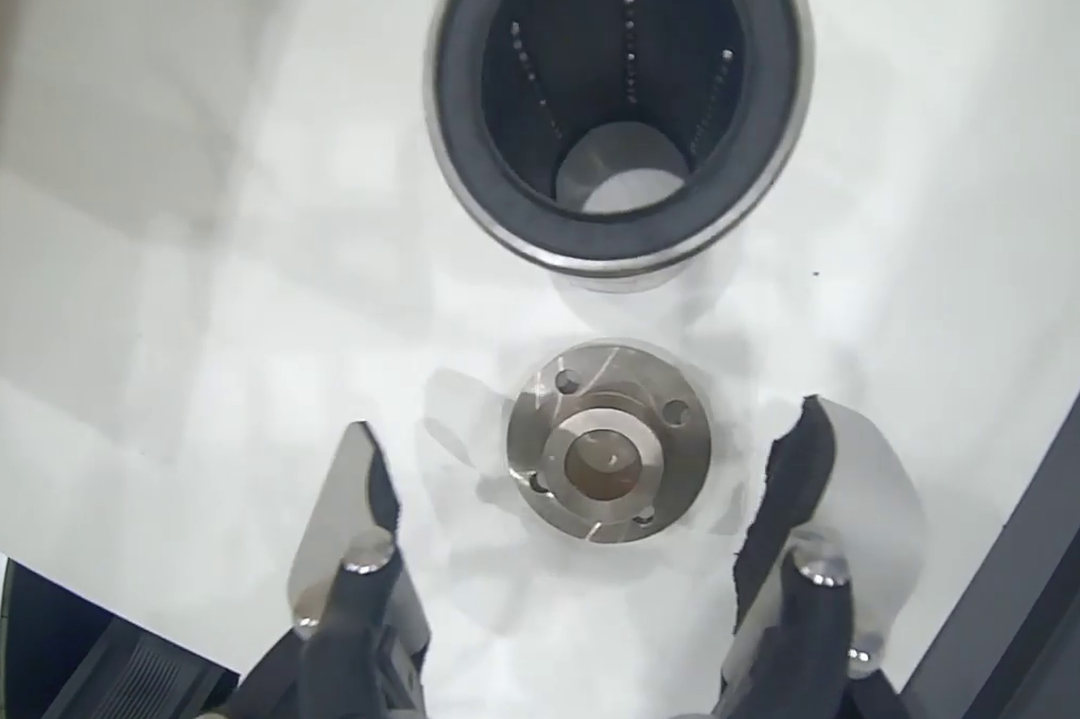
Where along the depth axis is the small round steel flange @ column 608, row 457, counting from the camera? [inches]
5.4 inches
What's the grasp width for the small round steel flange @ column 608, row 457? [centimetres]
5.5 centimetres
